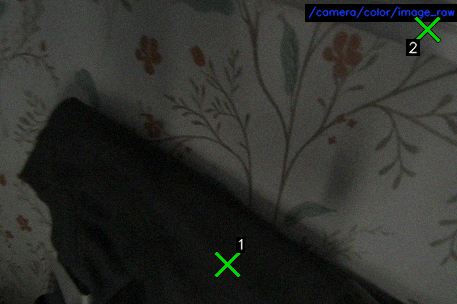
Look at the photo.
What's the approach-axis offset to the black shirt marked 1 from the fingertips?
2.6 cm
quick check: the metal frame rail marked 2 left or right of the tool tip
Right
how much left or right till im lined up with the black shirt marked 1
0.6 cm to the left
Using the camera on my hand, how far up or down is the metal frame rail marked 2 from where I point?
8.9 cm up
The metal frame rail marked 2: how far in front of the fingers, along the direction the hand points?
3.6 cm
